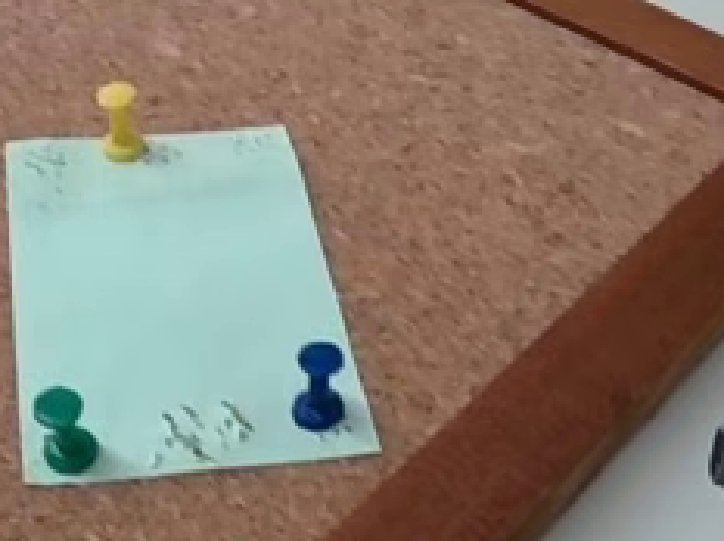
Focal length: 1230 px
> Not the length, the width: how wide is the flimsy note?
0.050m.
